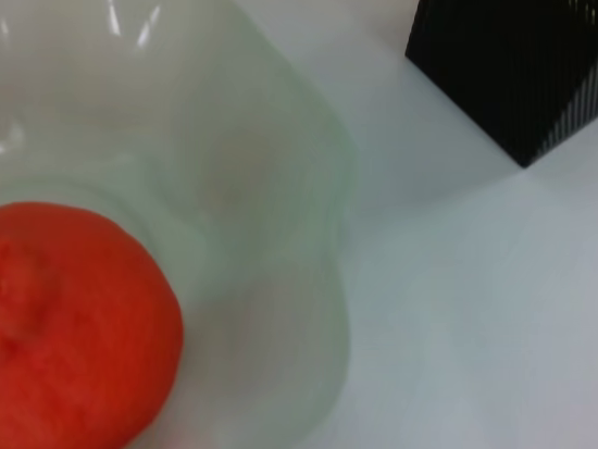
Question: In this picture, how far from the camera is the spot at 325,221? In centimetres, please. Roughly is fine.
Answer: 24 centimetres

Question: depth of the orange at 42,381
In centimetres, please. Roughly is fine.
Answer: 16 centimetres

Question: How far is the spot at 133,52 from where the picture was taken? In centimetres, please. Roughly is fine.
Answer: 26 centimetres

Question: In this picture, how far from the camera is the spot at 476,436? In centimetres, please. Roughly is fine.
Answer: 21 centimetres

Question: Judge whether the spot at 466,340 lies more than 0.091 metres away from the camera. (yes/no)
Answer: yes

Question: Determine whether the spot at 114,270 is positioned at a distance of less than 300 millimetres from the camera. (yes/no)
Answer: yes

